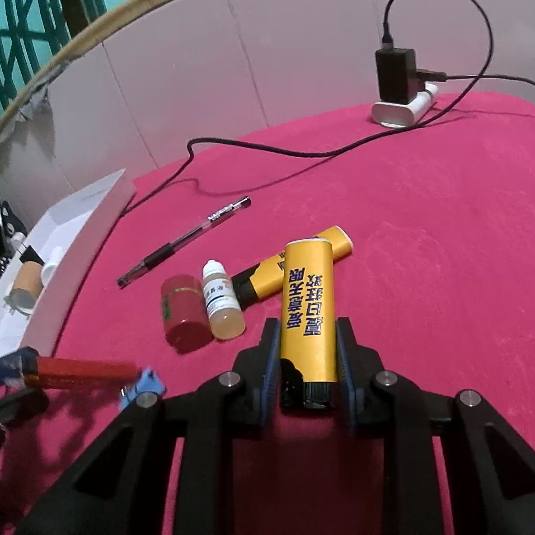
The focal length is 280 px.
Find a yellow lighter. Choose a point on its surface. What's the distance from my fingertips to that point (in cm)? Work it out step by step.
Where the fingertips would meet: pixel (309, 329), depth ≈ 12.9 cm
Yellow lighter: pixel (308, 368), depth ≈ 10.3 cm
Ahead = object depth - fingertip depth = 10.3 - 12.9 = -2.6 cm
Right of the fingertips ≈ -0.1 cm
Down from the fingertips ≈ 0.9 cm
Distance = √(ahead² + right² + down²) = √((-2.6)² + (-0.1)² + 0.9²) = 2.8 cm
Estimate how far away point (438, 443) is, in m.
0.088
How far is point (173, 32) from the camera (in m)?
0.261
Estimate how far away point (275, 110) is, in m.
0.371
